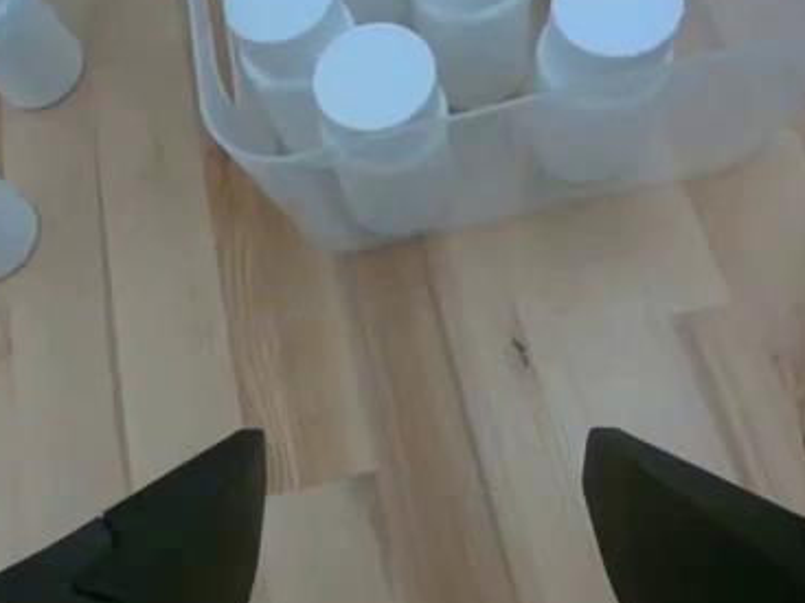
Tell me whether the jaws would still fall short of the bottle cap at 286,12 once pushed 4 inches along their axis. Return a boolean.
true
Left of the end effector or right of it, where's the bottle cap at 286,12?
Left, that's it.
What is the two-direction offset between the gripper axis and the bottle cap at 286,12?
Move 1.3 inches left and 2.8 inches up.
